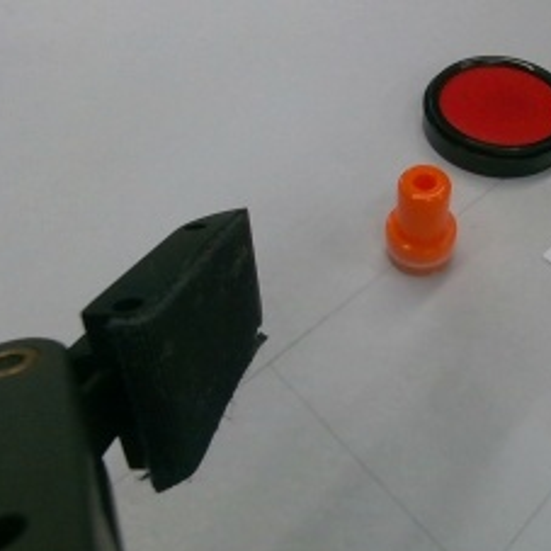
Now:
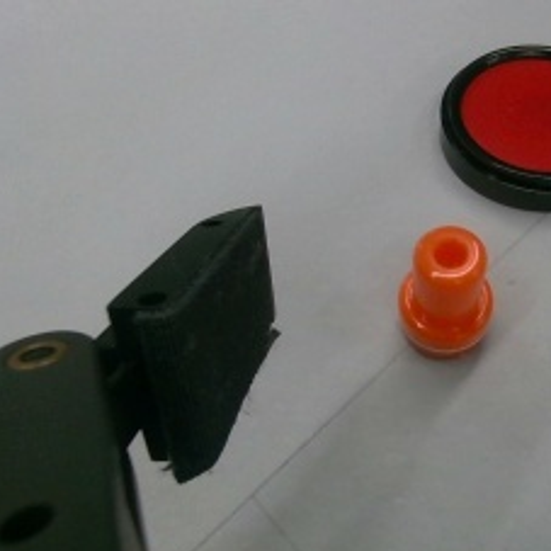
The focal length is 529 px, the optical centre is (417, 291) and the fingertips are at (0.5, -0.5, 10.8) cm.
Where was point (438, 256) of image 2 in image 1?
[415, 183]
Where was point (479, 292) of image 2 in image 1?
[446, 219]
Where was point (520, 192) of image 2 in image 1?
[483, 161]
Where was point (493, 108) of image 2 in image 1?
[465, 100]
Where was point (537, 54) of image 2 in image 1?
[497, 63]
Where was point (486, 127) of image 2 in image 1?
[459, 113]
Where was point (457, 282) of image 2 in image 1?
[429, 201]
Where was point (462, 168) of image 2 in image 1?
[438, 143]
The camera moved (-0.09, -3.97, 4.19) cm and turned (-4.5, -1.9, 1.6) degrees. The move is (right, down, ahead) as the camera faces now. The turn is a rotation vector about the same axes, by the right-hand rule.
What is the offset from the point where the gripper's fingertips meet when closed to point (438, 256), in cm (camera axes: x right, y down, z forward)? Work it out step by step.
In image 1: (415, 183)
Lens distortion: small
Without the rotation = (415, 183) rotated by (4.5, 1.9, -1.6) degrees = (429, 139)
Parallax in y = 139 − 256 = -117 px
Pixels from centre = 139 − 291 = -152 px
Depth = (focal length × move down − pixels from centre × move ahead) / parallax = (529 × (-3.97) − (-152) × 4.19) / (-117) = (-2100.13 − (-636.88)) / (-117) = -1463.25 / (-117) = 12.5 cm
Right of the camera = (x − centre x) × depth / focal length = (438 − 417) × 12.5 / 529 = 0.5 cm
Down from the camera = (y − centre y) × depth / focal length = (256 − 291) × 12.5 / 529 = -0.8 cm
From the fingertips = (right, down, depth) − fingertips = (0.5, -0.8, 12.5) − (0.5, -0.5, 10.8) = (0.0, -0.3, 1.7) cm
Between the fingers? no
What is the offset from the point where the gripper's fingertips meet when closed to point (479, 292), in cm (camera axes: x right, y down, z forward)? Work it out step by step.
In image 1: (446, 219)
Lens distortion: small
Without the rotation = (446, 219) rotated by (4.5, 1.9, -1.6) degrees = (462, 175)
Parallax in y = 175 − 292 = -117 px
Pixels from centre = 175 − 291 = -116 px
Depth = (focal length × move down − pixels from centre × move ahead) / parallax = (529 × (-3.97) − (-116) × 4.19) / (-117) = (-2100.13 − (-486.04)) / (-117) = -1614.09 / (-117) = 13.8 cm
Right of the camera = (x − centre x) × depth / focal length = (479 − 417) × 13.8 / 529 = 1.6 cm
Down from the camera = (y − centre y) × depth / focal length = (292 − 291) × 13.8 / 529 = 0.0 cm
From the fingertips = (right, down, depth) − fingertips = (1.6, 0.0, 13.8) − (0.5, -0.5, 10.8) = (1.1, 0.5, 3.0) cm
Between the fingers? no
